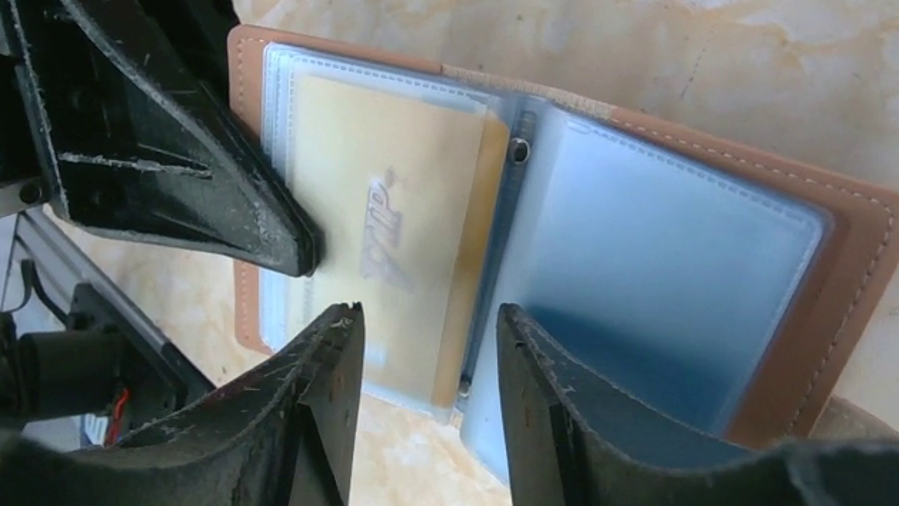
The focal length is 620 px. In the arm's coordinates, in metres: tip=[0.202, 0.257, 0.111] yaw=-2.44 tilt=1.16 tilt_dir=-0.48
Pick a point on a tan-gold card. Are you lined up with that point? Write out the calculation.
Tan-gold card: at (396, 219)
Spot straight below the gripper: (461, 315)
Error right in the image ~ -0.010 m
Error up in the image ~ 0.024 m
Image right, in the arm's axes = (cos(yaw), sin(yaw)) = (cos(-2.44), sin(-2.44)) = (-0.764, -0.645)
Image up, in the arm's axes = (-sin(yaw), cos(yaw)) = (0.645, -0.764)
Move = error right * image right + error up * image up = -0.010 * (-0.764, -0.645) + 0.024 * (0.645, -0.764) = (0.023, -0.012) m
Goal = tip + move = (0.202, 0.257) + (0.023, -0.012) = (0.225, 0.245) m
Distance to move = sqrt(0.023**2 + (-0.012)**2) = 0.026 m
Lined up (within 0.02 m)? 0.026 >= 0.02, so no
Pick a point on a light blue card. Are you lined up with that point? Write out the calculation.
Light blue card: at (658, 269)
Spot straight below the gripper: (461, 315)
Error right in the image ~ 0.051 m
Error up in the image ~ 0.009 m
Image right, in the arm's axes = (cos(yaw), sin(yaw)) = (cos(-2.44), sin(-2.44)) = (-0.764, -0.645)
Image up, in the arm's axes = (-sin(yaw), cos(yaw)) = (0.645, -0.764)
Move = error right * image right + error up * image up = 0.051 * (-0.764, -0.645) + 0.009 * (0.645, -0.764) = (-0.033, -0.040) m
Goal = tip + move = (0.202, 0.257) + (-0.033, -0.040) = (0.169, 0.217) m
Distance to move = sqrt((-0.033)**2 + (-0.040)**2) = 0.052 m
Lined up (within 0.02 m)? 0.052 >= 0.02, so no
